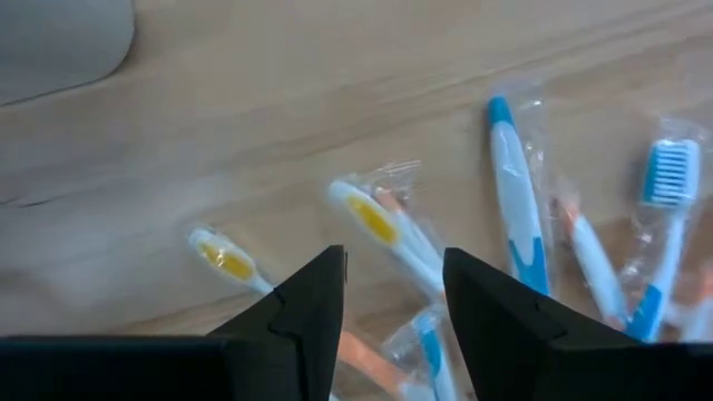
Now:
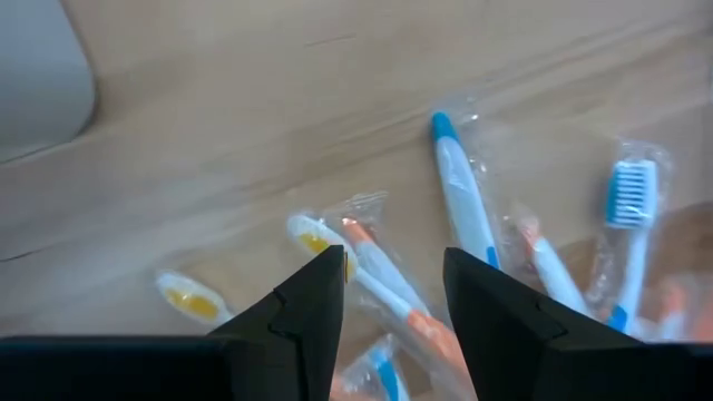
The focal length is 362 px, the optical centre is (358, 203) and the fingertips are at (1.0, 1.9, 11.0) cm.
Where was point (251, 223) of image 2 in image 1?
[287, 183]
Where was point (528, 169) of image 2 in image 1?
[574, 144]
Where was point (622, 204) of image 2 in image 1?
[661, 182]
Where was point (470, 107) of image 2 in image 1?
[533, 92]
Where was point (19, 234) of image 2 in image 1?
[35, 179]
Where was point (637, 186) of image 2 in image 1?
[678, 165]
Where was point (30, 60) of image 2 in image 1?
out of view
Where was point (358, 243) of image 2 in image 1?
[395, 212]
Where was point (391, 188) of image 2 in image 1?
[427, 157]
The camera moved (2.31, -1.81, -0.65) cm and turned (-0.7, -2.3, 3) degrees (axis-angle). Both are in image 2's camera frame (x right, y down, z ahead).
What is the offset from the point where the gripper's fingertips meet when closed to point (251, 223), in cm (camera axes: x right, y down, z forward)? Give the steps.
In image 1: (287, 183)
Lens distortion: small
Without the rotation = (287, 183) rotated by (0.7, 2.3, -3) degrees = (301, 182)
Disparity in x = 301 − 251 = 50 px
Pixels from centre = 301 − 358 = -57 px
Depth = (focal length × move right − pixels from centre × move ahead) ÷ disparity = (362 × 2.31 − (-57) × (-0.65)) ÷ 50 = (836.22 − 37.05) ÷ 50 = 799.17 ÷ 50 = 16.0 cm
Right of the camera = (x − centre x) × depth ÷ focal length = (251 − 358) × 16.0 ÷ 362 = -4.7 cm
Down from the camera = (y − centre y) × depth ÷ focal length = (223 − 203) × 16.0 ÷ 362 = 0.9 cm
From the fingertips = (right, down, depth) − fingertips = (-4.7, 0.9, 16.0) − (1.0, 1.9, 11.0) = (-5.7, -1.0, 5.0) cm
Would closing now pinch that exact spot? no
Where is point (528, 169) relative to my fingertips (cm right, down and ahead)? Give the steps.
In image 1: (574, 144)
Lens distortion: small
Without the rotation = (574, 144) rotated by (0.7, 2.3, -3) degrees = (591, 126)
Disparity in x = 591 − 528 = 63 px
Pixels from centre = 591 − 358 = 233 px
Depth = (focal length × move right − pixels from centre × move ahead) ÷ disparity = (362 × 2.31 − 233 × (-0.65)) ÷ 63 = (836.22 − (-151.45)) ÷ 63 = 987.67 ÷ 63 = 15.7 cm
Right of the camera = (x − centre x) × depth ÷ focal length = (528 − 358) × 15.7 ÷ 362 = 7.4 cm
Down from the camera = (y − centre y) × depth ÷ focal length = (169 − 203) × 15.7 ÷ 362 = -1.5 cm
From the fingertips = (right, down, depth) − fingertips = (7.4, -1.5, 15.7) − (1.0, 1.9, 11.0) = (6.4, -3.4, 4.7) cm
Would closing now pinch that exact spot? no
